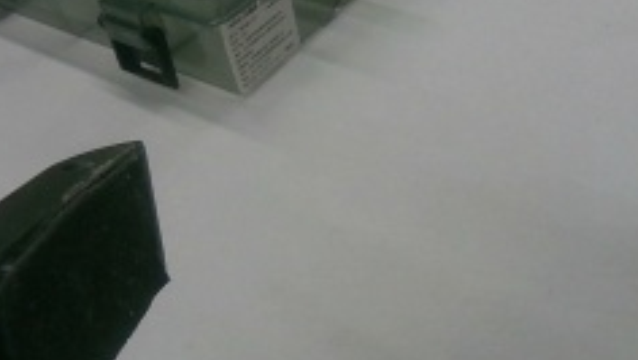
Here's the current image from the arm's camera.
Pixel x=163, y=328 lies at roughly 163 mm from the camera.
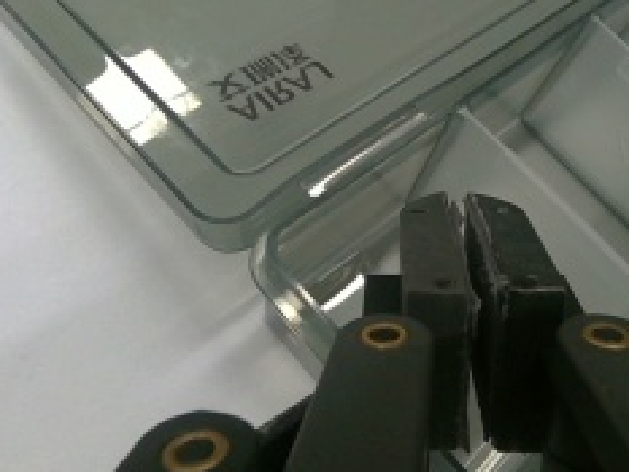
Pixel x=60, y=211 lies at roughly 141 mm from the camera.
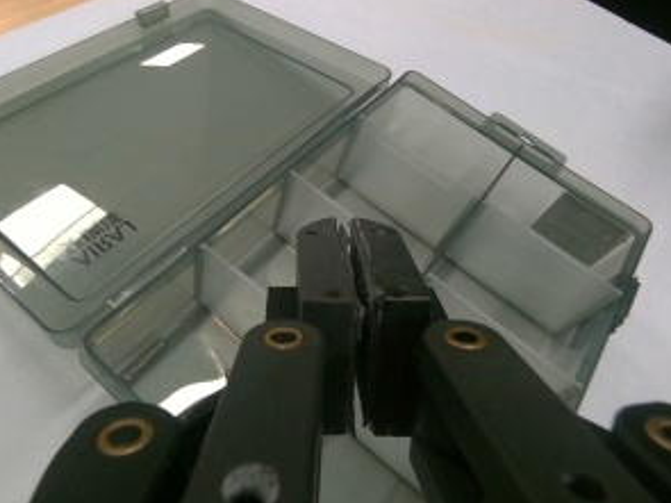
Pixel x=328, y=322 lies at roughly 82 mm from the camera.
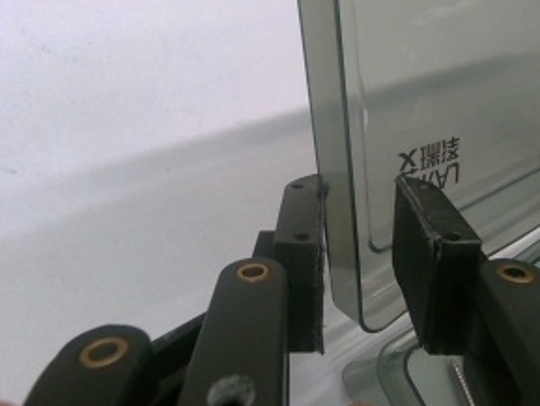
Pixel x=208, y=60 lies at roughly 173 mm from the camera.
